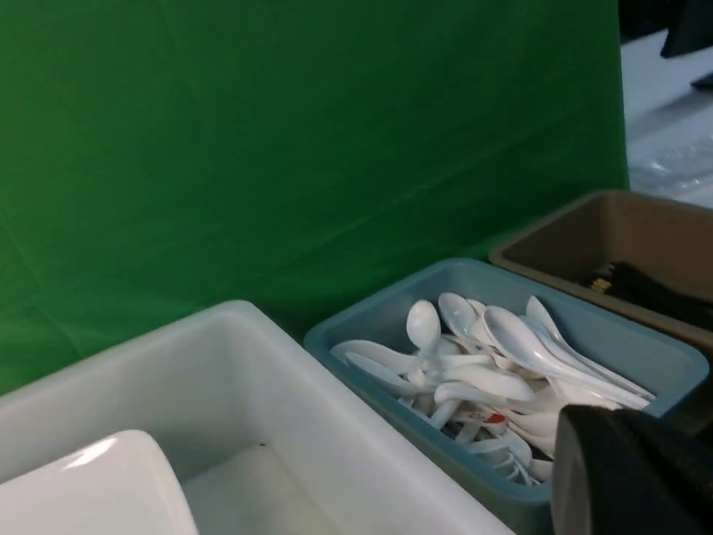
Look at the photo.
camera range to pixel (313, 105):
63.7 cm
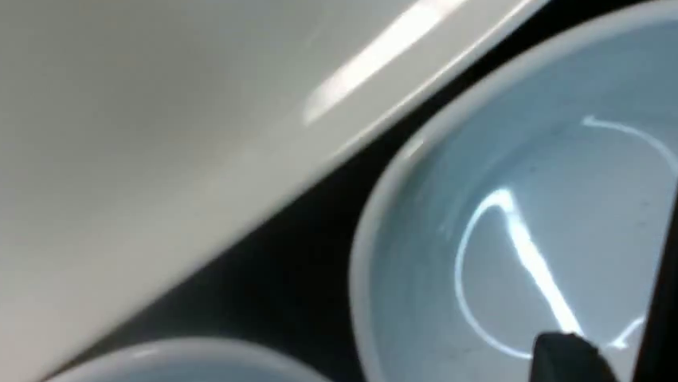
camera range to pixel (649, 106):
18.1 cm
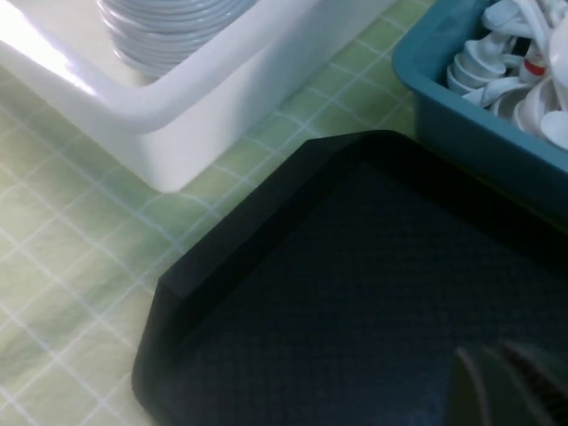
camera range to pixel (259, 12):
43.3 cm
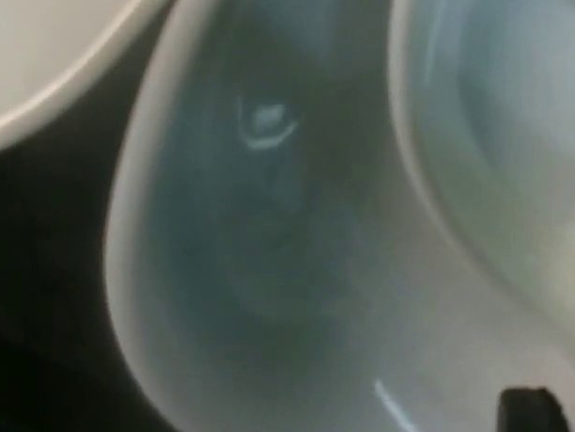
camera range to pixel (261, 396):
14.9 cm
